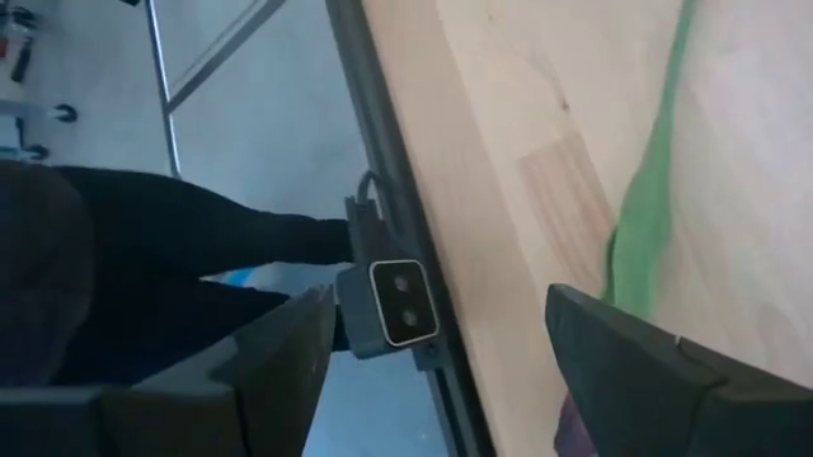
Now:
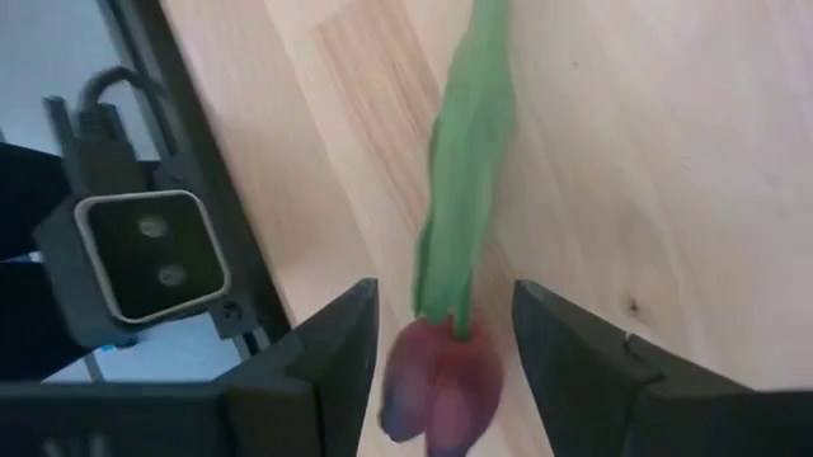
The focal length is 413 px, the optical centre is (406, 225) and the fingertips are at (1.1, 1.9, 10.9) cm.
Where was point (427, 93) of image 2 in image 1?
[603, 213]
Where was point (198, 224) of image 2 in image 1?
[422, 284]
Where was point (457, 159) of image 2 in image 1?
[636, 254]
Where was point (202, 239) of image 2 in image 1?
[424, 295]
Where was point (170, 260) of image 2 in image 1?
[409, 308]
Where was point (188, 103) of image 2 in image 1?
[414, 200]
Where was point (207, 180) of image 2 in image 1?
[425, 255]
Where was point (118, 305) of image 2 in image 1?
[388, 333]
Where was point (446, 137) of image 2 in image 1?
[624, 239]
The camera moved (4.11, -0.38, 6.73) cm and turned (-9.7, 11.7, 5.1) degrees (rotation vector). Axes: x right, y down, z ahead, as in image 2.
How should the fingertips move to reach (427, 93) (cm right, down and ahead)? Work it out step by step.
Match in image 1: (603, 213)
Lens distortion: small
With the camera's turn undone = (603, 213) rotated by (9.7, -11.7, -5.1) degrees = (506, 132)
Shift in x = 506 − 427 = 79 px
Pixels from centre = 506 − 406 = 100 px
Depth = (focal length × move right − pixels from centre × move ahead) ÷ shift = (413 × 4.11 − 100 × 6.73) ÷ 79 = (1697.43 − 673) ÷ 79 = 1024.43 ÷ 79 = 13.0 cm
Right of the camera = (x − centre x) × depth ÷ focal length = (427 − 406) × 13.0 ÷ 413 = 0.7 cm
Down from the camera = (y − centre y) × depth ÷ focal length = (93 − 225) × 13.0 ÷ 413 = -4.2 cm
From the fingertips = (right, down, depth) − fingertips = (0.7, -4.2, 13.0) − (1.1, 1.9, 10.9) = (-0.4, -6.1, 2.1) cm
If I closed now, would that point be between the fingertips? no
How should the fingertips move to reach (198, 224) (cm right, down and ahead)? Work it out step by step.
Match in image 1: (422, 284)
Lens distortion: small
With the camera's turn undone = (422, 284) rotated by (9.7, -11.7, -5.1) degrees = (339, 216)
Shift in x = 339 − 198 = 141 px
Pixels from centre = 339 − 406 = -67 px
Depth = (focal length × move right − pixels from centre × move ahead) ÷ shift = (413 × 4.11 − (-67) × 6.73) ÷ 141 = (1697.43 − (-450.91)) ÷ 141 = 2148.34 ÷ 141 = 15.2 cm
Right of the camera = (x − centre x) × depth ÷ focal length = (198 − 406) × 15.2 ÷ 413 = -7.7 cm
Down from the camera = (y − centre y) × depth ÷ focal length = (224 − 225) × 15.2 ÷ 413 = 0.0 cm
From the fingertips = (right, down, depth) − fingertips = (-7.7, 0.0, 15.2) − (1.1, 1.9, 10.9) = (-8.8, -1.9, 4.3) cm
If I closed now, would that point be between the fingertips? no
